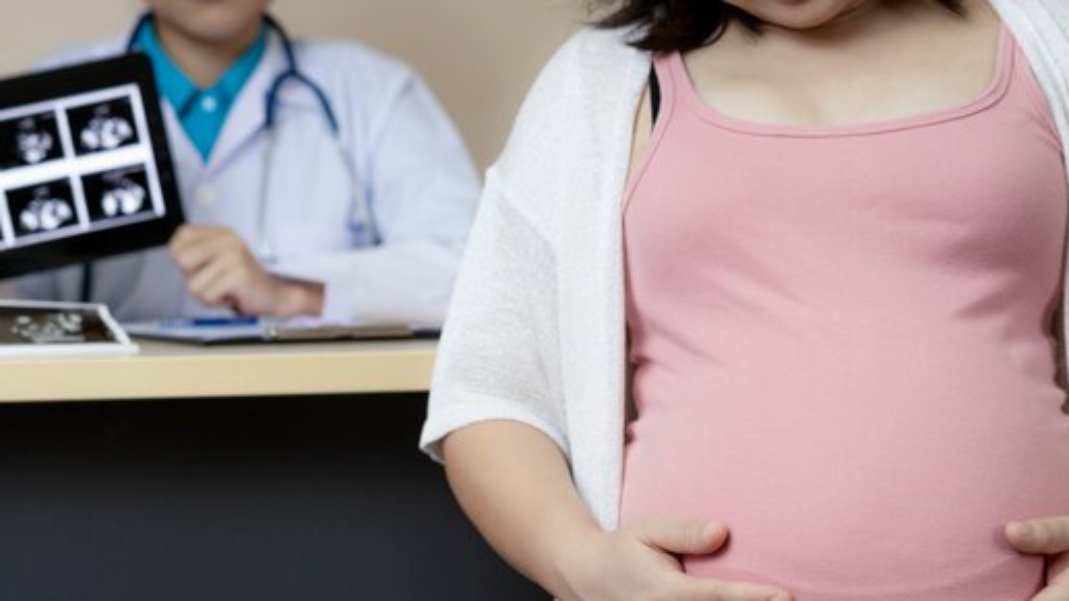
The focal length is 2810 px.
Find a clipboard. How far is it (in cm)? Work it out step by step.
Location: (263, 331)
Edge pixels: (123, 327), (437, 331)
Size in the image = √((437 − 123)² + (331 − 327)²) = 314 px
Real size ≈ 27.8 cm
Depth = focal length × real size ÷ size in the image = 2810 × 27.8 ÷ 314 = 248.8 cm
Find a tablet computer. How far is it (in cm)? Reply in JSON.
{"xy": [34, 172], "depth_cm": 267.9}
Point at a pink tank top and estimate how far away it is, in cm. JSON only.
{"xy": [854, 364], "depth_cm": 197.4}
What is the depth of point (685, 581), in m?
1.95
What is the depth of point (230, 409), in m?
2.46
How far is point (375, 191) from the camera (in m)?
3.40
